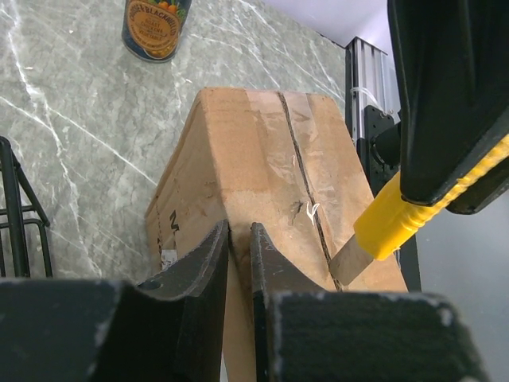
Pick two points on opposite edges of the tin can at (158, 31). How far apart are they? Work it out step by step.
Real size ≈ 7.6 cm
Opposite edges: (122, 31), (181, 31)
Size in pixels = 181 - 122 = 59 px
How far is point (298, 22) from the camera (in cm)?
61.3
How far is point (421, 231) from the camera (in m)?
0.54
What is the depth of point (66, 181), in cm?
32.3
